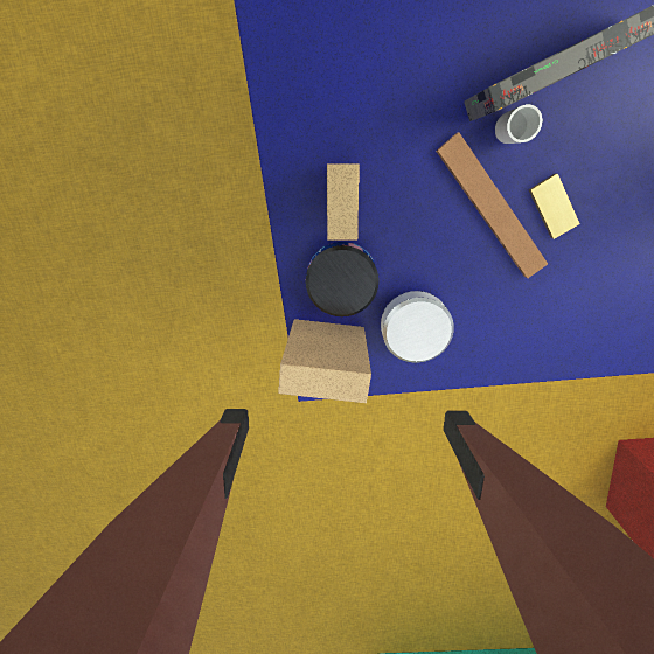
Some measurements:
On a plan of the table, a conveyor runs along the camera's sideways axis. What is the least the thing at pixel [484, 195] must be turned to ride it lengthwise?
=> 49 degrees
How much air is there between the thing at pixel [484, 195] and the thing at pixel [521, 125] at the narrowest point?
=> 30 millimetres
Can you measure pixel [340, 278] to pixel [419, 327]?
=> 112 millimetres
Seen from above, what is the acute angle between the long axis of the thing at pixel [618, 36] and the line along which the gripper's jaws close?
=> 26 degrees
